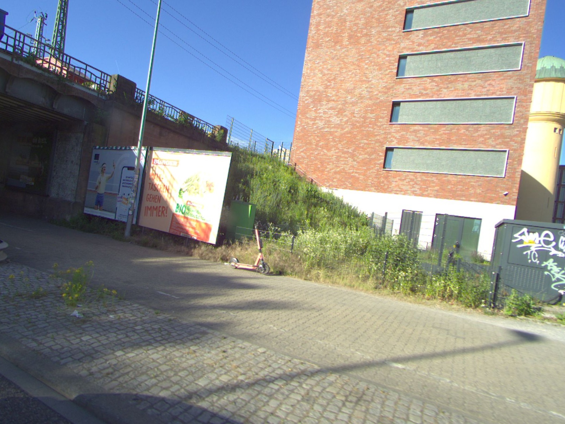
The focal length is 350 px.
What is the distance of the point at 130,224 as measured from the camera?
11.7 metres

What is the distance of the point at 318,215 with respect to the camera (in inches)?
666

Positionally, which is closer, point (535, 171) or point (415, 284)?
point (415, 284)

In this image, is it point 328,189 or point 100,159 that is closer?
point 100,159

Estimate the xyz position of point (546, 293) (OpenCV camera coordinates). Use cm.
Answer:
(609, 182, 828)

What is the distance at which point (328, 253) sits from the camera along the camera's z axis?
9.83 meters

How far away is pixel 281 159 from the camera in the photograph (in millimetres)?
27853

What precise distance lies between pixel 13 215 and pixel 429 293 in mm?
17745

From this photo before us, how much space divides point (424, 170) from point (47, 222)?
69.7 feet

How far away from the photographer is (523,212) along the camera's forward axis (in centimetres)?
6576

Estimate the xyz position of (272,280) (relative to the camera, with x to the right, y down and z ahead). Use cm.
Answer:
(-24, 150, 796)

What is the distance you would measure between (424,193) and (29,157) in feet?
72.1

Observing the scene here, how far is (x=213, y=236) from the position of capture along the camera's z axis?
409 inches

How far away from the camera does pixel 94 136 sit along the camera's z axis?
46.6 ft

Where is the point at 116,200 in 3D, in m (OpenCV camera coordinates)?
(-6.27, -0.43, 12.85)

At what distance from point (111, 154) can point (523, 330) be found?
1362 centimetres

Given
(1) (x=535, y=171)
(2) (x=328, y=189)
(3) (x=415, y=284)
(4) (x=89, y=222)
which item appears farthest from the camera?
(1) (x=535, y=171)

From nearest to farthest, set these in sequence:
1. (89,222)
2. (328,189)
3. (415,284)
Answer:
(415,284)
(89,222)
(328,189)

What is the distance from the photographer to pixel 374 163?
2425 centimetres

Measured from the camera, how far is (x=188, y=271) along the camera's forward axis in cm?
785

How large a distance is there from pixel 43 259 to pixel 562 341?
32.0ft

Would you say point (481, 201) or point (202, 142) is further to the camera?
point (481, 201)

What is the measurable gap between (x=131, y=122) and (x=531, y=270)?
609 inches
